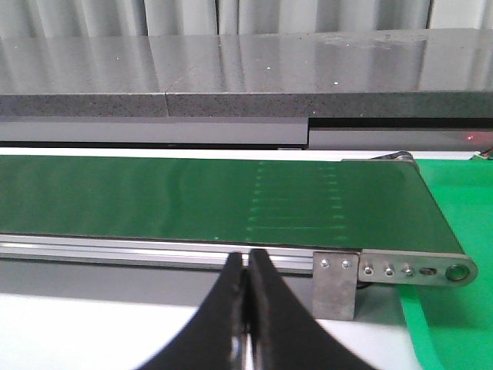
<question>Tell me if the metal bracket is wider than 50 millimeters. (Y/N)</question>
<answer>N.</answer>
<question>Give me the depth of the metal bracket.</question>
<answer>~301 millimeters.</answer>
